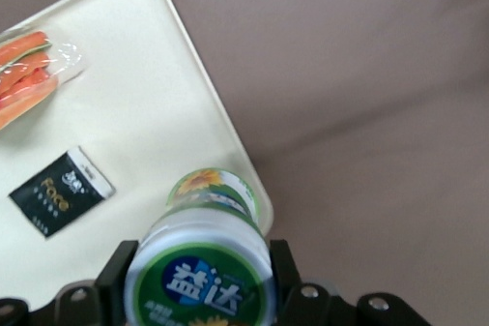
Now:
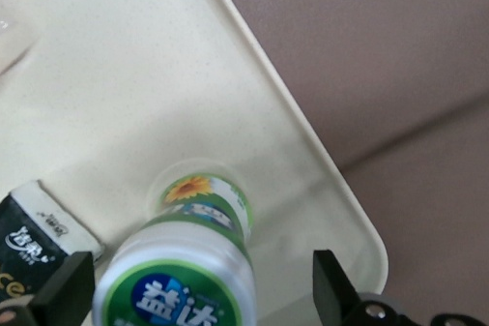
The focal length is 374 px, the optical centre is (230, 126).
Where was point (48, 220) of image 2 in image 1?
[86, 169]
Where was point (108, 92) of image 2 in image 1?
[127, 101]
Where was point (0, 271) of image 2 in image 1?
[56, 194]
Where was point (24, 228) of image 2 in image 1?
[73, 172]
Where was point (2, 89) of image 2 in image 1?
[64, 91]
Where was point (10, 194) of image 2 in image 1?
[66, 153]
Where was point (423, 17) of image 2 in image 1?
[307, 84]
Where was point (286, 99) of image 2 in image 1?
[227, 118]
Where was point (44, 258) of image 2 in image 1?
[82, 190]
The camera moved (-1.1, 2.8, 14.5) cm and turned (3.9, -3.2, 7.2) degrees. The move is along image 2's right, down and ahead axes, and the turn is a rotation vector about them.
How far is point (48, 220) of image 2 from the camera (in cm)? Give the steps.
Same point in image 1: (86, 169)
Lens distortion: small
With the camera's turn undone = (86, 169) rotated by (-3.9, 3.2, -7.2) degrees = (116, 210)
Disparity in x = 116 - 48 = 68 px
Pixels from centre = 116 - 230 = -114 px
Depth = (focal length × move right - pixels from centre × move ahead) / disparity = (374 × (-1.1) - (-114) × 14.5) / 68 = (-411.4 - (-1653)) / 68 = 1241.6 / 68 = 18.3 cm
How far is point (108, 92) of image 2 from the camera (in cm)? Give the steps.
Same point in image 1: (127, 101)
Lens distortion: small
With the camera's turn undone = (127, 101) rotated by (-3.9, 3.2, -7.2) degrees = (149, 138)
Disparity in y = 138 - 92 = 46 px
Pixels from centre = 138 - 126 = 12 px
Depth = (focal length × move down - pixels from centre × move ahead) / disparity = (374 × 2.8 - 12 × 14.5) / 46 = (1047.2 - 174) / 46 = 873.2 / 46 = 19.0 cm
